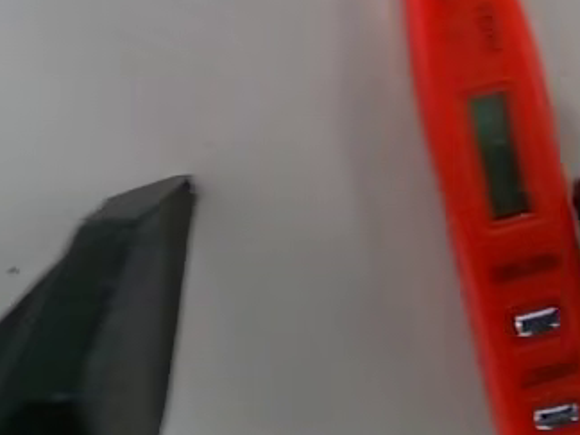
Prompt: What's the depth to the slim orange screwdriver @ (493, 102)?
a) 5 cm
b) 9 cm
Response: b

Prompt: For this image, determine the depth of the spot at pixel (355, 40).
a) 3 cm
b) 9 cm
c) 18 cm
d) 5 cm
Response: b

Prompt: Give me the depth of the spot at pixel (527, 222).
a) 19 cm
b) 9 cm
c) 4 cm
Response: b

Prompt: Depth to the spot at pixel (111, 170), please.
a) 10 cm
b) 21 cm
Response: a

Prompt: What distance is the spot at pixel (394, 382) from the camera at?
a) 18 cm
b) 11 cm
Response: b

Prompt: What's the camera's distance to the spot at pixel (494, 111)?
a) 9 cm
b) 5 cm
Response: a

